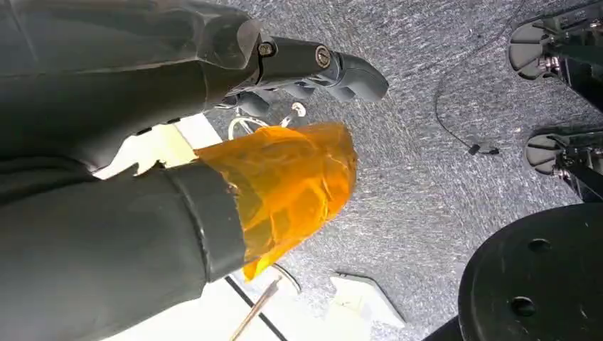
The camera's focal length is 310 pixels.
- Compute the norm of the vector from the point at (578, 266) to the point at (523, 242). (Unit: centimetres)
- 2.1 centimetres
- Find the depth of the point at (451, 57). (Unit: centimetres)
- 51.4 centimetres
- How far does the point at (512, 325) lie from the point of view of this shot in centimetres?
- 11.5 centimetres
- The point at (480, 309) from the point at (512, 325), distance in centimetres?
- 1.2 centimetres
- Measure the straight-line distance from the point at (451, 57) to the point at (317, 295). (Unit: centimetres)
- 122.6 centimetres
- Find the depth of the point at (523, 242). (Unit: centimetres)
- 13.8 centimetres
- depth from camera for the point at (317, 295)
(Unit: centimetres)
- 144.0 centimetres
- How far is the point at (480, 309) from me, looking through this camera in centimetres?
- 12.5 centimetres
